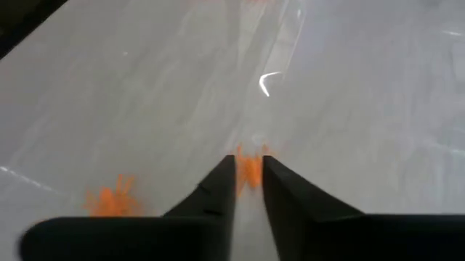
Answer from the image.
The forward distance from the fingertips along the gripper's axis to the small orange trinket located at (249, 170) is 2.3 centimetres.
